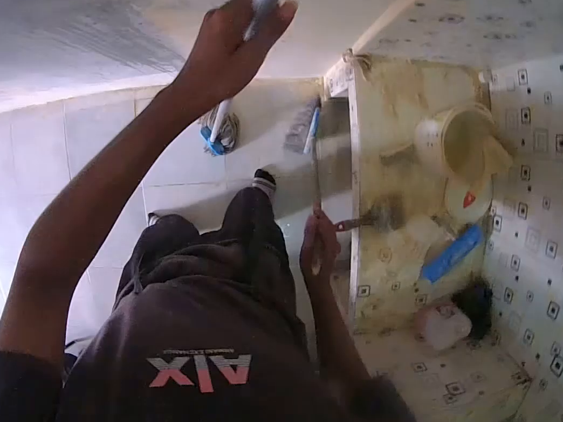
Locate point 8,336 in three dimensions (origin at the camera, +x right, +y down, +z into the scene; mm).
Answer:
(-266, 130, 226)

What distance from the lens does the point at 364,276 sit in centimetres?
95.8

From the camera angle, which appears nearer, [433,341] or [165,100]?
[165,100]

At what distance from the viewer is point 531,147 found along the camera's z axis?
0.667m

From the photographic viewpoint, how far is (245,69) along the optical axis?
0.265 meters

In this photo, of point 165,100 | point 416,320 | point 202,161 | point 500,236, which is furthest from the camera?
point 202,161

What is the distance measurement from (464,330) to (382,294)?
0.289 m

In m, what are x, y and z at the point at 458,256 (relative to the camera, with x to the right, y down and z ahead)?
(0.562, 0.147, 0.930)

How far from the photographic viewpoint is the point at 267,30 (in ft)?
0.822

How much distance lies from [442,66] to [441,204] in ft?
1.324

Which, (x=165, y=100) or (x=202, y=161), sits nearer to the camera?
(x=165, y=100)

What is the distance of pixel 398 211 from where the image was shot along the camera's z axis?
0.900 m

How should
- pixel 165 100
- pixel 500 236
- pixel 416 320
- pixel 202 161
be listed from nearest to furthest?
pixel 165 100, pixel 500 236, pixel 416 320, pixel 202 161

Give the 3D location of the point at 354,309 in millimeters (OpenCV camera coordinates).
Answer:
(233, 312, 999)

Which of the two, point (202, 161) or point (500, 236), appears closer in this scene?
point (500, 236)

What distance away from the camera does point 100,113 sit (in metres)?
1.428

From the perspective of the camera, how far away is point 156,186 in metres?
1.438

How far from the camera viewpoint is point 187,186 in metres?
1.478

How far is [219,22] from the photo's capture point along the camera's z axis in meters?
0.242

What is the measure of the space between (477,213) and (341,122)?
69.0 cm

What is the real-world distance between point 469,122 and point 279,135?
33.88 inches

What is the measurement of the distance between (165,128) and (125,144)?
0.133 feet

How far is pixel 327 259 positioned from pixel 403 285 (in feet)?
1.648
